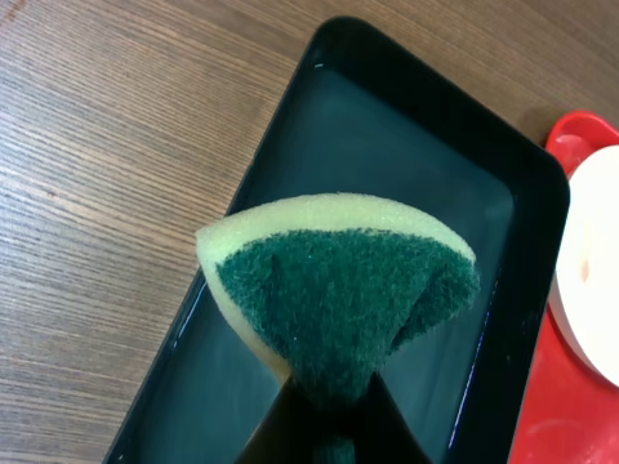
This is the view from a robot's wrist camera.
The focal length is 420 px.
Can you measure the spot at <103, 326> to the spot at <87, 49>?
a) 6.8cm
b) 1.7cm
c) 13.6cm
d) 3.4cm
c)
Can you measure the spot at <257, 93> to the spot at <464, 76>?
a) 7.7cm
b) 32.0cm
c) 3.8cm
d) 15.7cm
d)
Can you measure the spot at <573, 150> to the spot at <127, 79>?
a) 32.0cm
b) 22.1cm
a)
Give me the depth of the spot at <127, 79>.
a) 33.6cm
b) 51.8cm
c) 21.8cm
c)
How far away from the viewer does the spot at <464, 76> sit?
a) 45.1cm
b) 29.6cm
b)
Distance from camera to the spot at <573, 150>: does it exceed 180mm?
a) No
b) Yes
b)
